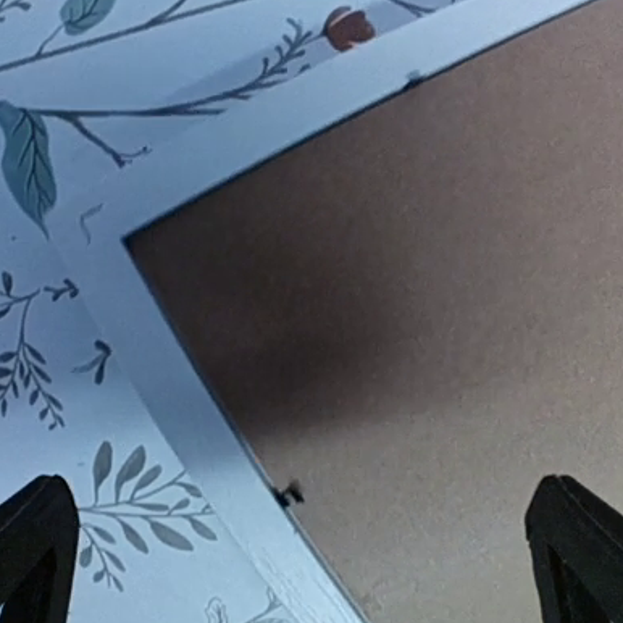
[request] Tell me how much farther the gripper must advance to line up with the brown backing board @ (544, 263).
[A] 0.482 meters [B] 0.254 meters [C] 0.134 meters [D] 0.071 meters
[reply] D
[request] Lateral offset, tool tip to the brown backing board @ (544, 263)?
[A] left 0.071 meters [B] right 0.071 meters
[reply] B
[request] In the camera on the hand, the brown backing board @ (544, 263) is how much up or down from the gripper center line?
[reply] Up 0.015 meters
